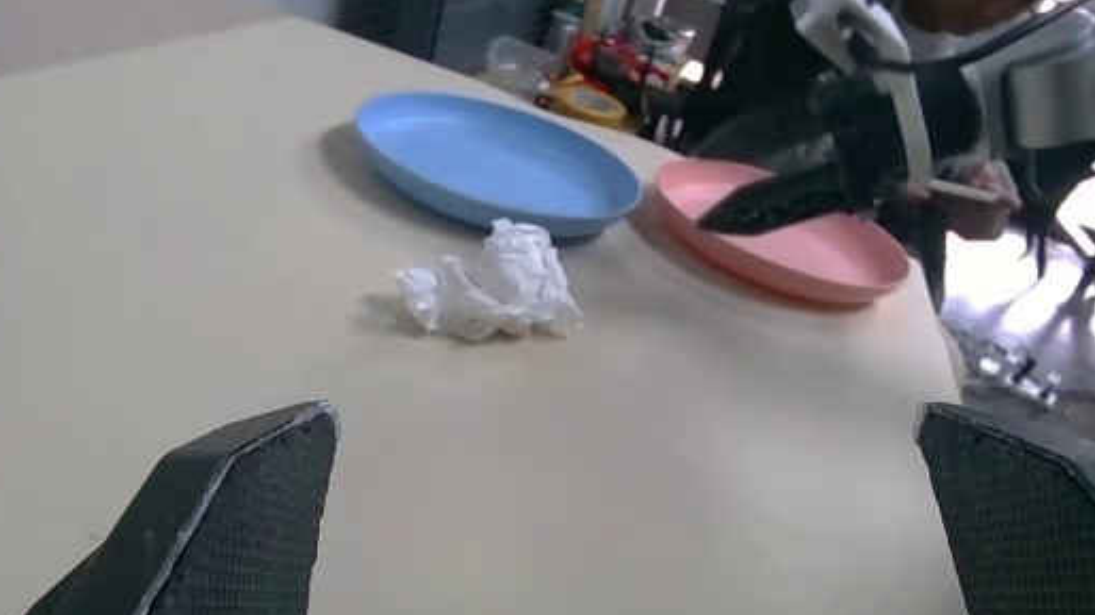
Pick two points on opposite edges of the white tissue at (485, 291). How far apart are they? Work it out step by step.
Actual span ≈ 7.3 cm
Opposite edges: (416, 319), (559, 263)
Span in pixels = √((559 − 416)² + (319 − 263)²) = 154 px
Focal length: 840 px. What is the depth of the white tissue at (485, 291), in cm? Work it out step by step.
Depth = focal length × actual span ÷ span in pixels = 840 × 7.3 ÷ 154 = 39.8 cm
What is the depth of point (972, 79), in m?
0.40
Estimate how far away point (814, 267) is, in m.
0.58
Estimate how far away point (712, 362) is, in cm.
43.2
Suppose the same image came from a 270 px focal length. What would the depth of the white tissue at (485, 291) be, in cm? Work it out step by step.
Depth = focal length × actual span ÷ span in pixels = 270 × 7.3 ÷ 154 = 12.8 cm
